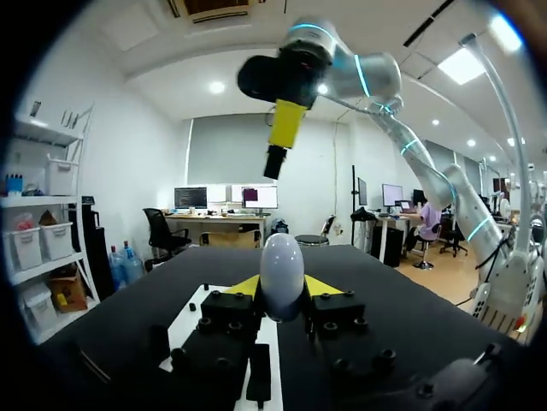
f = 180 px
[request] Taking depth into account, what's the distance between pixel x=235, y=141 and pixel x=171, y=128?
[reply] 125 cm
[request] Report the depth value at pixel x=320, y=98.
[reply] 232 cm
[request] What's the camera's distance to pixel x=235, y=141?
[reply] 283 cm
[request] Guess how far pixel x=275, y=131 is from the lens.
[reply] 14 cm
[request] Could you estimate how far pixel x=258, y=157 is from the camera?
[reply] 286 cm
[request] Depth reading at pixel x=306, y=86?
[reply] 19 cm
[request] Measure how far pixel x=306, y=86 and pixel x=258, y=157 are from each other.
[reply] 278 cm
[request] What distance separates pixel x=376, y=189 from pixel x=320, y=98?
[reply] 174 cm
